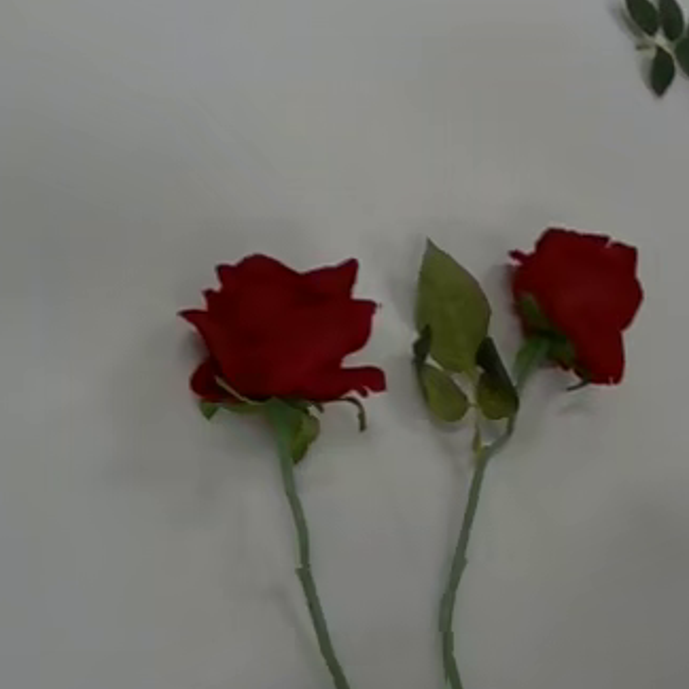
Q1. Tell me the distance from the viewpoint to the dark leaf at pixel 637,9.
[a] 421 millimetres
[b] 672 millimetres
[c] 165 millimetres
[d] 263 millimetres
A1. [b]

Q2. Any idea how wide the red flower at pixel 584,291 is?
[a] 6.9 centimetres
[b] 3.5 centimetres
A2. [a]

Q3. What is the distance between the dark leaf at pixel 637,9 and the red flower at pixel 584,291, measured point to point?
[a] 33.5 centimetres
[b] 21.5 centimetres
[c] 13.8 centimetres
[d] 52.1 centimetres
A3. [a]

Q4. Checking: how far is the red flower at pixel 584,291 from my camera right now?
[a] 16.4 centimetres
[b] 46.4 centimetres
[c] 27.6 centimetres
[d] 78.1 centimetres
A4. [b]

